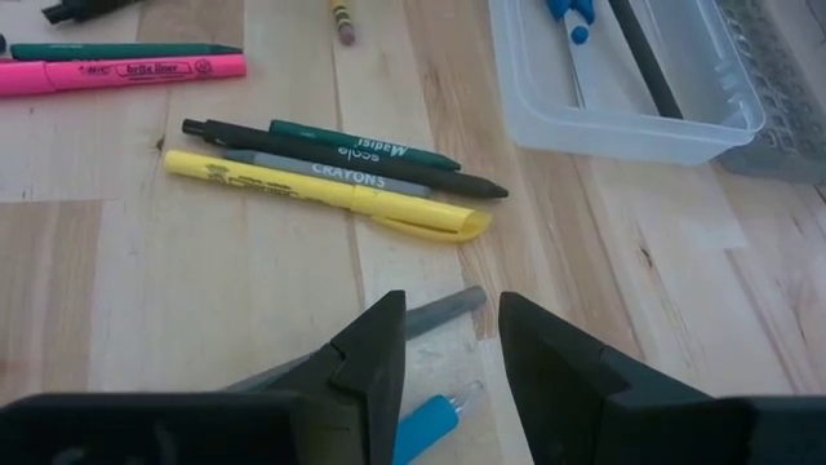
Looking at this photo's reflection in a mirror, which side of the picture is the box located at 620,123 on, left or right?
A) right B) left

B

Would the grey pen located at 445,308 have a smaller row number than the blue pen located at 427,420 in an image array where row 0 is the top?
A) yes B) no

A

